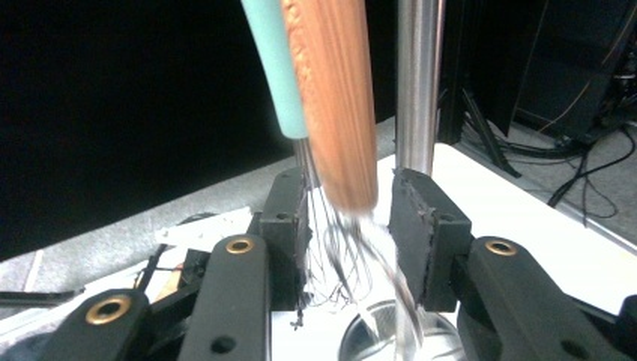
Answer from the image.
How far does the camera sit from point 454,80?
A: 0.89 m
B: 1.35 m
=> B: 1.35 m
Which is nearer in depth, point 573,106 or point 57,145?
A: point 573,106
B: point 57,145
=> B: point 57,145
What's the straight distance from point 454,80 over to point 57,145?
A: 1.45 m
B: 6.86 m
C: 0.67 m
D: 3.15 m
=> A: 1.45 m
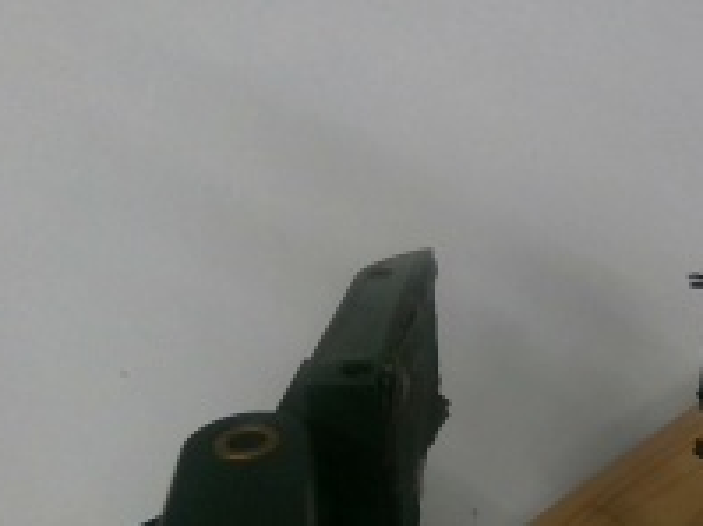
How far does the camera sit from point 61,68?
A: 0.13 m
B: 0.21 m
C: 0.08 m
=> B: 0.21 m
Which is nearer in depth, the ladle at 669,495 or point 104,44?
A: point 104,44
B: the ladle at 669,495
=> B: the ladle at 669,495
What's the straight distance from point 61,68 over to the ladle at 669,495?
A: 0.33 m
B: 1.11 m
C: 0.60 m
D: 0.18 m
=> D: 0.18 m
